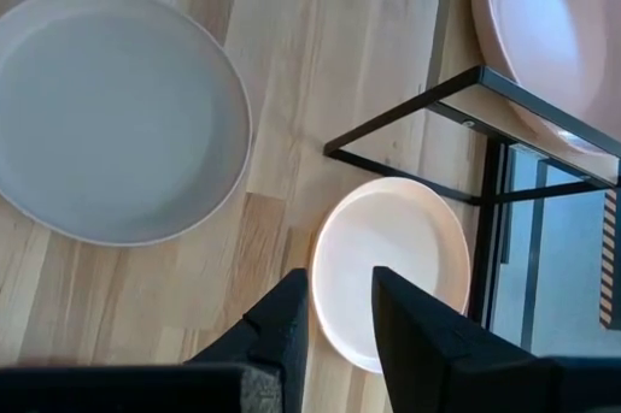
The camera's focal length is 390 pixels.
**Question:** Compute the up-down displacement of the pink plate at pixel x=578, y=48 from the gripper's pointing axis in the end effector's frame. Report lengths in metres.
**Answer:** Up: 0.073 m.

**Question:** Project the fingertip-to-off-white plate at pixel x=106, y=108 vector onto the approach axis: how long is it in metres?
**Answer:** 0.205 m.

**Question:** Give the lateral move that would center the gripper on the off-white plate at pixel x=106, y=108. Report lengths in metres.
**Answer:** Left: 0.159 m.

